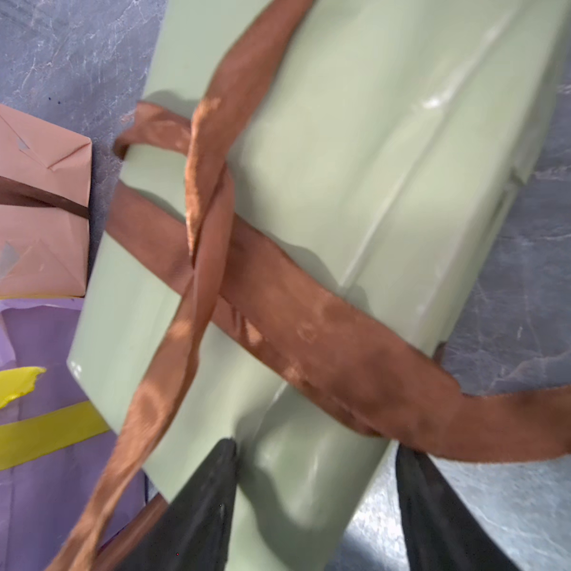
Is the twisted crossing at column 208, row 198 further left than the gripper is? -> yes
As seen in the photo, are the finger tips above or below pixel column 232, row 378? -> The finger tips appear below pixel column 232, row 378 in the photo.
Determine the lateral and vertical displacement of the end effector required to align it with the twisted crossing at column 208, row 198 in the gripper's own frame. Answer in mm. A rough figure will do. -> The gripper should go 29 mm to the left and 67 mm up.
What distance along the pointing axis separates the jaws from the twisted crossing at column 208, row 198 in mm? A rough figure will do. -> 22 mm along the approach axis.
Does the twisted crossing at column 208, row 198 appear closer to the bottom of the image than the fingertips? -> No.
